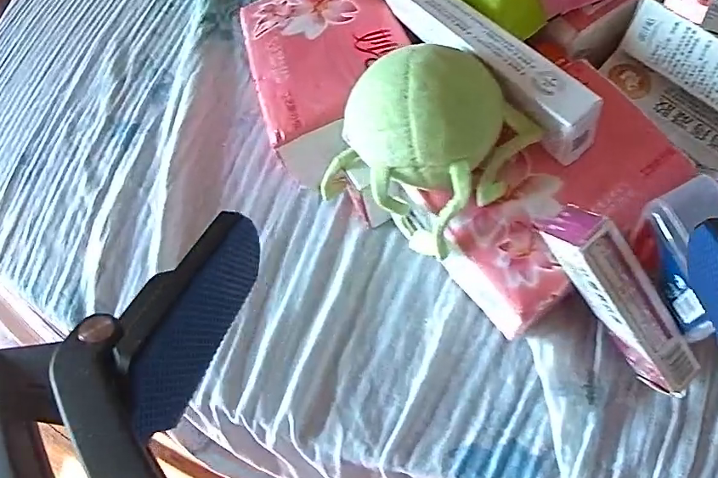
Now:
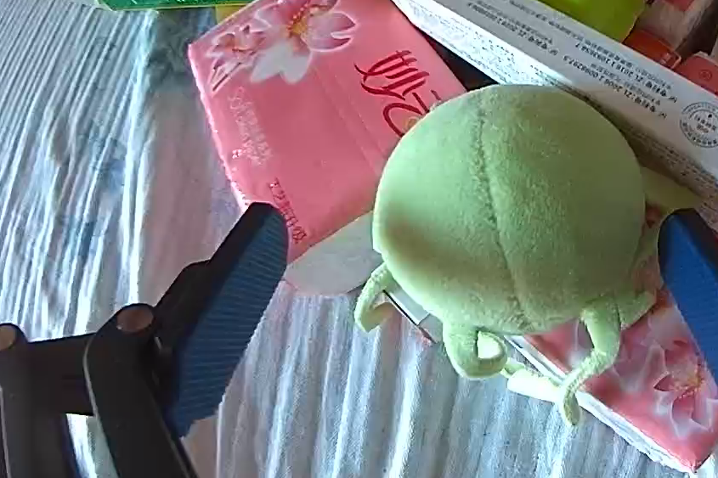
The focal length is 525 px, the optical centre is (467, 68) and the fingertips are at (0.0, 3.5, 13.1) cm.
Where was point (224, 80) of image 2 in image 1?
[264, 31]
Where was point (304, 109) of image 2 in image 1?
[315, 55]
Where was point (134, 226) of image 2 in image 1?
[173, 127]
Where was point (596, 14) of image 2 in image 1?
[506, 19]
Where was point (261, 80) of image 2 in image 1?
[289, 34]
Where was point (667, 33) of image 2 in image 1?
[565, 44]
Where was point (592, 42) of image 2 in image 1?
[496, 32]
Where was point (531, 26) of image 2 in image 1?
[460, 18]
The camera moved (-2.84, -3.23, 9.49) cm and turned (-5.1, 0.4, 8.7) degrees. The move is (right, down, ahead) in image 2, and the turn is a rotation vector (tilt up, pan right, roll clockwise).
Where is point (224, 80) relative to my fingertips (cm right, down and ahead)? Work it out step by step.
In image 1: (264, 31)
Lens distortion: large, but it has little effect on this depth
Without the rotation = (264, 31) rotated by (5.1, -0.4, -8.7) degrees = (251, 16)
Disparity in y = 16 − 80 = -64 px
Pixels from centre = 16 − 68 = -52 px
Depth = (focal length × move down − pixels from centre × move ahead) / disparity = (525 × (-3.23) − (-52) × 9.49) / (-64) = (-1695.75 − (-493.48)) / (-64) = -1202.27 / (-64) = 18.8 cm
Right of the camera ≈ -9.4 cm
Down from the camera ≈ 0.4 cm
Offset = (right, down, depth) − fingertips = (-9.4, 0.4, 18.8) − (0.0, 3.5, 13.1) = (-9.4, -3.1, 5.7) cm
Between the fingers? no
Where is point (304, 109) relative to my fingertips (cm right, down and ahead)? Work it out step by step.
In image 1: (315, 55)
Lens distortion: small
Without the rotation = (315, 55) rotated by (5.1, -0.4, -8.7) degrees = (307, 32)
Disparity in y = 32 − 109 = -77 px
Pixels from centre = 32 − 68 = -36 px
Depth = (focal length × move down − pixels from centre × move ahead) / disparity = (525 × (-3.23) − (-36) × 9.49) / (-77) = (-1695.75 − (-341.64)) / (-77) = -1354.11 / (-77) = 17.6 cm
Right of the camera ≈ -5.7 cm
Down from the camera ≈ 1.4 cm
Offset = (right, down, depth) − fingertips = (-5.7, 1.4, 17.6) − (0.0, 3.5, 13.1) = (-5.7, -2.1, 4.5) cm
Between the fingers? no
